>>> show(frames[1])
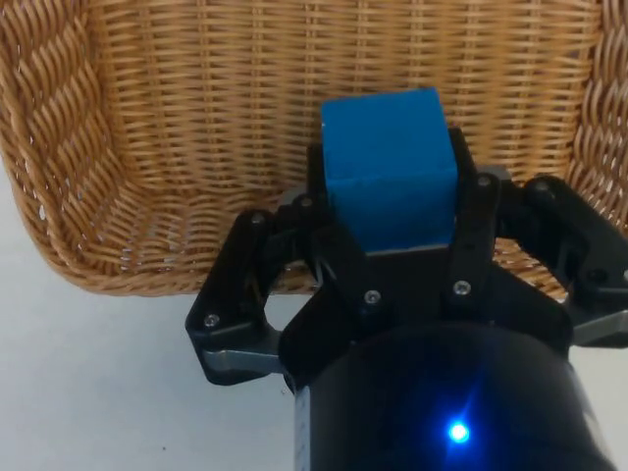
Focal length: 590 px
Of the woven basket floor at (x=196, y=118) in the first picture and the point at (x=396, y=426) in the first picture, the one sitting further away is the woven basket floor at (x=196, y=118) in the first picture.
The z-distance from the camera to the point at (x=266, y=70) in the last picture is 0.292 m.
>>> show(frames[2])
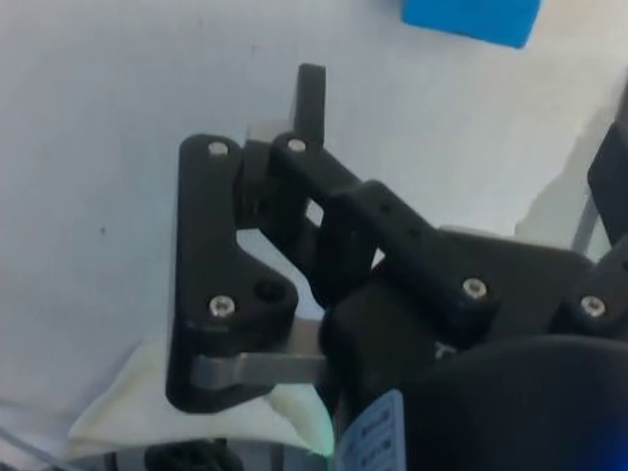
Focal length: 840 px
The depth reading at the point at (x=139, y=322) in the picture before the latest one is 0.396 m.
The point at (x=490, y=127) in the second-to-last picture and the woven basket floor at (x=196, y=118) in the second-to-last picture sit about 0.149 m from each other.
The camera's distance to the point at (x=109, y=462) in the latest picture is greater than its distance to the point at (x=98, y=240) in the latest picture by 0.127 m.
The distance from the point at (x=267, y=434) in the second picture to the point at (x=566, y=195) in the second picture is 0.236 m.
